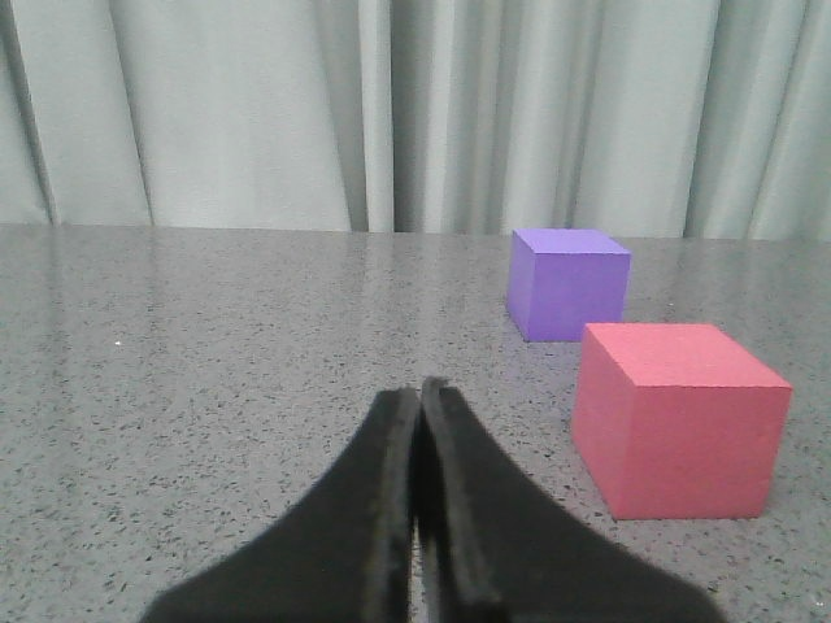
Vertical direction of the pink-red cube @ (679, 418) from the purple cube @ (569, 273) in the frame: down
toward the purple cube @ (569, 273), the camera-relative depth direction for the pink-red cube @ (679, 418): farther
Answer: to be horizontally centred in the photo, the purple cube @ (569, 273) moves left.
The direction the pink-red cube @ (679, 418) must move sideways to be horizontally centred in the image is left.
